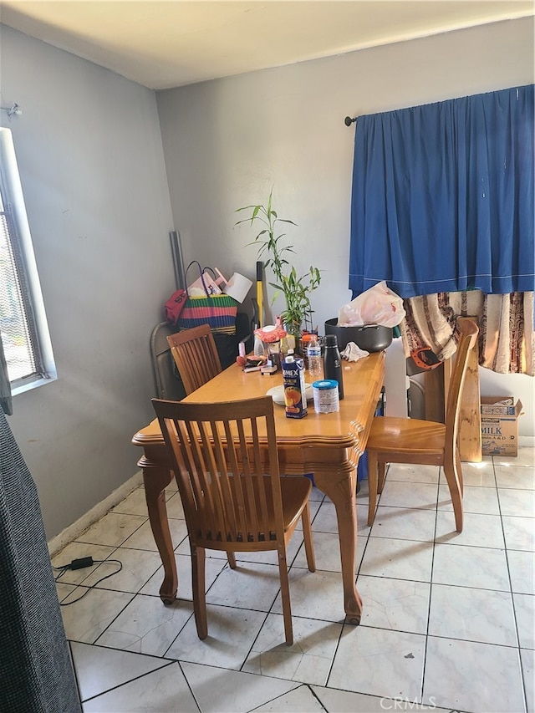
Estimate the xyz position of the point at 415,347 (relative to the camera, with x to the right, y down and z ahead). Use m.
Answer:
(0.92, -0.06, 3.10)

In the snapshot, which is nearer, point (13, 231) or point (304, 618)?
point (304, 618)

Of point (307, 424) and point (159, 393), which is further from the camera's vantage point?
point (159, 393)

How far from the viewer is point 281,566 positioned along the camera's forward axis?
1.72 meters

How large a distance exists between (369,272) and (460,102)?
1016mm

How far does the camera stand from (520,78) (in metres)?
2.67

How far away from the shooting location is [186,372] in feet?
8.66

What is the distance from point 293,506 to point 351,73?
2.51 m

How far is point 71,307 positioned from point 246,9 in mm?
1653

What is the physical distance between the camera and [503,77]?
8.85 feet

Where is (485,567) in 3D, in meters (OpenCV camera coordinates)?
(0.91, 0.88, 2.10)

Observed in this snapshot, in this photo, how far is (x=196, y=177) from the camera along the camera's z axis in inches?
134

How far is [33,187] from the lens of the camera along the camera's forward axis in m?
2.39

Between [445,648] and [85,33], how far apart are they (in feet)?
9.94

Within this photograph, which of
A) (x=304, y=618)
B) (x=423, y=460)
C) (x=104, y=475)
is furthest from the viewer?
(x=104, y=475)

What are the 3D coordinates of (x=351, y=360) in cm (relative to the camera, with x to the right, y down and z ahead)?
(44, 2, 264)

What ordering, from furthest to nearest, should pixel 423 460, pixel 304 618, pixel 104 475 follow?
pixel 104 475
pixel 423 460
pixel 304 618

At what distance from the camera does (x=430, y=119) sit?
2.79 meters

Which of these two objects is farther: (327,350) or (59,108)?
(59,108)

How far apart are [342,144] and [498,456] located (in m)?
2.12

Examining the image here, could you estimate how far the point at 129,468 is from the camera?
121 inches

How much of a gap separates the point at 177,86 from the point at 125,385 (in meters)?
1.99

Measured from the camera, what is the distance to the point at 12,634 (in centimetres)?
74
